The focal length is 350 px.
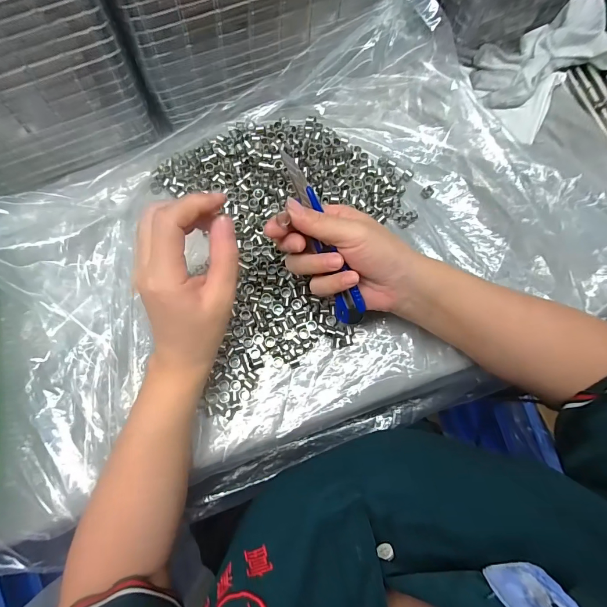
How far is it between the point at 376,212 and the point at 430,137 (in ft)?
0.299

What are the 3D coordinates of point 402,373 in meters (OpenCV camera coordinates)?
(0.090, 0.066, 0.332)

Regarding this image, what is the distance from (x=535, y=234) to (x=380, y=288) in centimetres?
18.9

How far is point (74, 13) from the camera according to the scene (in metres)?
0.244

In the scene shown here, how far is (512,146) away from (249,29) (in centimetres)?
28.2

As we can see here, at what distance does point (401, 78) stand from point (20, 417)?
0.502 m

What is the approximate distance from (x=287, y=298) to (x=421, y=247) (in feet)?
0.474

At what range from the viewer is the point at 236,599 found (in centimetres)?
20.6

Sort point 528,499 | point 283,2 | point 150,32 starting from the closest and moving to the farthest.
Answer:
1. point 528,499
2. point 150,32
3. point 283,2

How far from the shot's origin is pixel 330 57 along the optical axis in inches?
13.75

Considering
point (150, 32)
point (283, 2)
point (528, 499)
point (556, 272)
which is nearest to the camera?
point (528, 499)

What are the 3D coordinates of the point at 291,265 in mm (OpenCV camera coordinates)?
(-11, -30, 288)

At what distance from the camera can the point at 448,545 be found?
0.202 meters

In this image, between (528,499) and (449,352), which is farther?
(449,352)

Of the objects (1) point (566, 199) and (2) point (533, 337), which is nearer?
(2) point (533, 337)

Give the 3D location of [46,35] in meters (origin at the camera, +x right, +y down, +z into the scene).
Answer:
(-0.186, -0.193, 0.246)

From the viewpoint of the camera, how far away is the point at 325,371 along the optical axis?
330mm

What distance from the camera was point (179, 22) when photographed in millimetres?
274

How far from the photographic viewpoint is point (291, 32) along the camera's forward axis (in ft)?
1.073

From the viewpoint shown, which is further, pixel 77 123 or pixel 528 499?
pixel 77 123

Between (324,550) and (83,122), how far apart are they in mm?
397

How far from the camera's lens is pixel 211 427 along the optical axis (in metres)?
0.308

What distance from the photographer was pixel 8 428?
29.6cm
